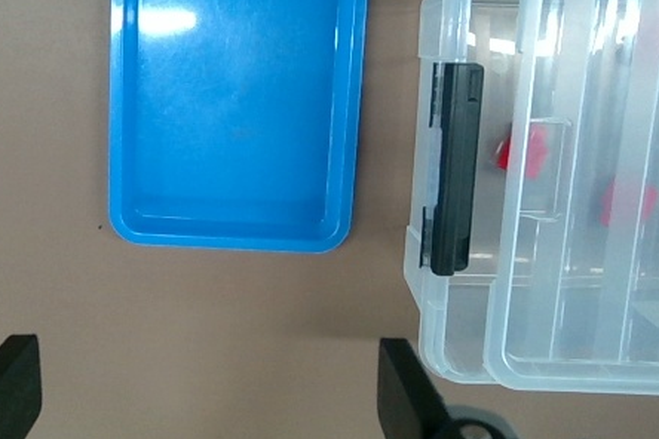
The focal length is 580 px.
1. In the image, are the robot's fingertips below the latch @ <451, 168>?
Yes.
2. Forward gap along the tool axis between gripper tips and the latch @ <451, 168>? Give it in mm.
Something like 309 mm.
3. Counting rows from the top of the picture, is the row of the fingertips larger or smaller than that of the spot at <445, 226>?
The row number is larger for the fingertips.
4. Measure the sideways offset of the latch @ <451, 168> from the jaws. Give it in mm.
Estimate: 179 mm right.
